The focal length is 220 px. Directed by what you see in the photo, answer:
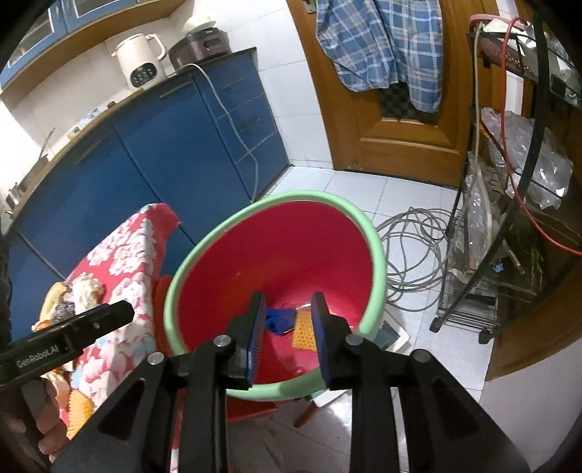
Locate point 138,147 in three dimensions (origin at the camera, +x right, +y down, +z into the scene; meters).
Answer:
(-0.522, -0.321, 0.592)

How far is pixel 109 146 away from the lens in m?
0.500

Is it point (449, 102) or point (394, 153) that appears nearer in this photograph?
point (449, 102)

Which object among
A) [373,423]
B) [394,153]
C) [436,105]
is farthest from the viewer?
[394,153]

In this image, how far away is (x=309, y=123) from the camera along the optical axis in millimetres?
1066

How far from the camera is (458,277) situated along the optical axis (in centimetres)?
51.9

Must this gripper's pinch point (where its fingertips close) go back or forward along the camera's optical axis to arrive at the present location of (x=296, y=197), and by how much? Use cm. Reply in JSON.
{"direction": "forward", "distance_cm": 15.8}

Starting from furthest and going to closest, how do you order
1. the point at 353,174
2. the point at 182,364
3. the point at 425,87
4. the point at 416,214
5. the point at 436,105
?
the point at 353,174 > the point at 416,214 > the point at 436,105 > the point at 425,87 > the point at 182,364

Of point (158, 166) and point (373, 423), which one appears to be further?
point (158, 166)

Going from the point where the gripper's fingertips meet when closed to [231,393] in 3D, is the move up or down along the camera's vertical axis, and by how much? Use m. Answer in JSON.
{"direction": "down", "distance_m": 0.089}

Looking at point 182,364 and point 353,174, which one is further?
point 353,174

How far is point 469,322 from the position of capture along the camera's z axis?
515mm

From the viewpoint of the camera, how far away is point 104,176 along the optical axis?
1.703 feet

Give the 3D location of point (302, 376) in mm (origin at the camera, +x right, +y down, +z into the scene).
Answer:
(10, 104, 149)

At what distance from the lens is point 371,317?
0.160 metres

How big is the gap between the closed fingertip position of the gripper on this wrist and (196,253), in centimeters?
20.2

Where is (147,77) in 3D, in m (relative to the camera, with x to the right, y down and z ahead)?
(-0.565, -0.650, 0.569)

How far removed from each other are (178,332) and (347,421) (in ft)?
1.866

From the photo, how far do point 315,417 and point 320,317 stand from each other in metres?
0.631

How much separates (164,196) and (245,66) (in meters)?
0.743

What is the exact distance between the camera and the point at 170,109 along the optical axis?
0.638m

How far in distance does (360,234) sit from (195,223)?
0.828 metres

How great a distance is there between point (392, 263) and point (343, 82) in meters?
0.756

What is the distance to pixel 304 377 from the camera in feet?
0.485

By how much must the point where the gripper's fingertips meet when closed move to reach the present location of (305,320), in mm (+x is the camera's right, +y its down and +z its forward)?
(30, 113, 273)

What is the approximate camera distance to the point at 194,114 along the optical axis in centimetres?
73.2

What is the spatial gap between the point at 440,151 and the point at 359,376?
1.076 meters
